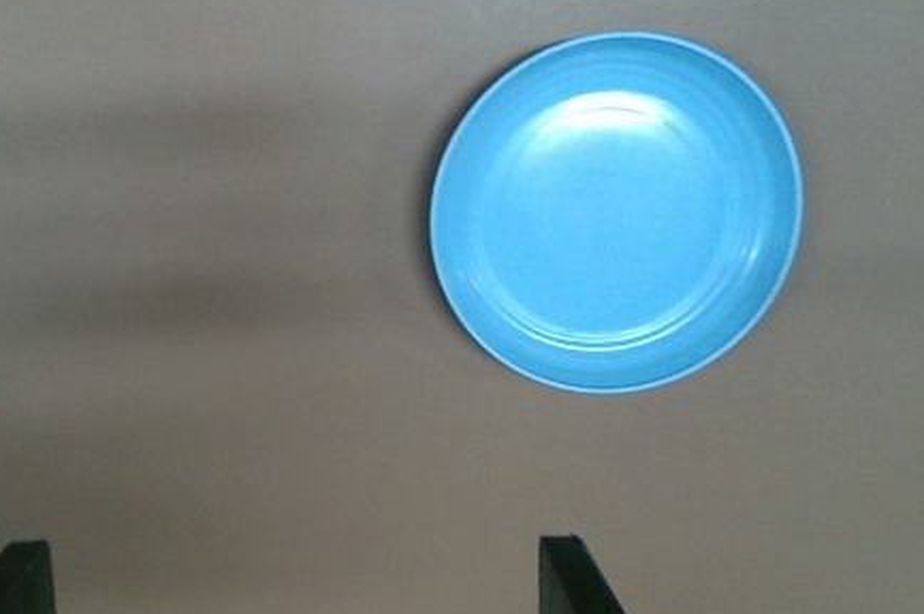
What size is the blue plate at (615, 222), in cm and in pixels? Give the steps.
Physical span: about 19.5 cm
Edge pixels: (432, 212), (801, 212)
Span in pixels = 801 - 432 = 369 px
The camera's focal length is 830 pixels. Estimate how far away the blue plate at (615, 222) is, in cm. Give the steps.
Depth = focal length * physical span / span in pixels = 830 * 19.5 / 369 = 43.9 cm
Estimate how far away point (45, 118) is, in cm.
46.1
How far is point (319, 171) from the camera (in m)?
0.463
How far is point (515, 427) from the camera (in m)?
0.496
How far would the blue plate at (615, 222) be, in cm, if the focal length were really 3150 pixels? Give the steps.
Depth = focal length * physical span / span in pixels = 3150 * 19.5 / 369 = 166.5 cm
